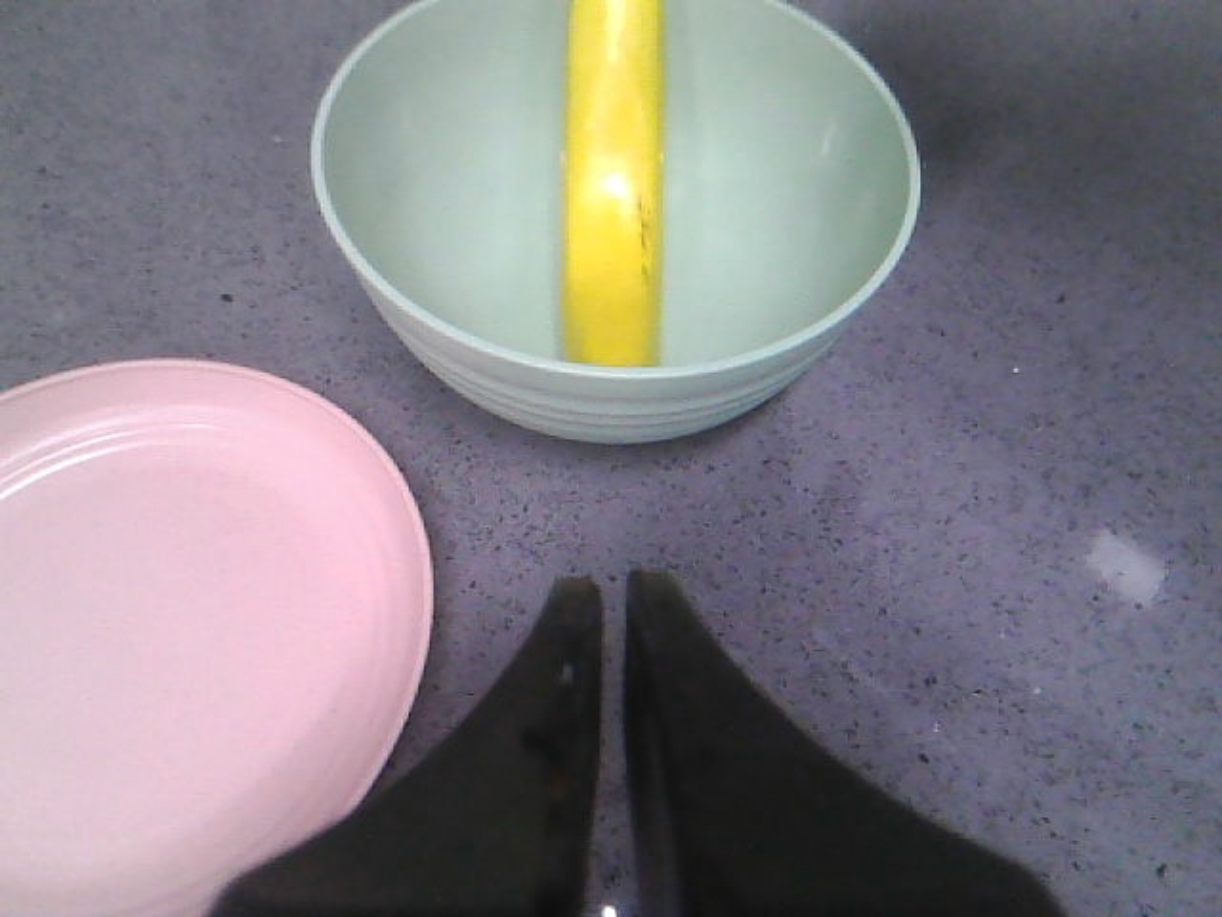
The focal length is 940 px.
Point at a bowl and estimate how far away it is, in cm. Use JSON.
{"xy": [440, 125], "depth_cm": 36.4}
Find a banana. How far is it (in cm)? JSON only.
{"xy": [613, 132], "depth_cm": 34.7}
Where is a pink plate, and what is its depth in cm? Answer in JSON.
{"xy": [218, 574], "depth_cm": 31.0}
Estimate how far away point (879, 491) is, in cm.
34.8
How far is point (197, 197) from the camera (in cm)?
41.0
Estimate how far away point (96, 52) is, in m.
0.46
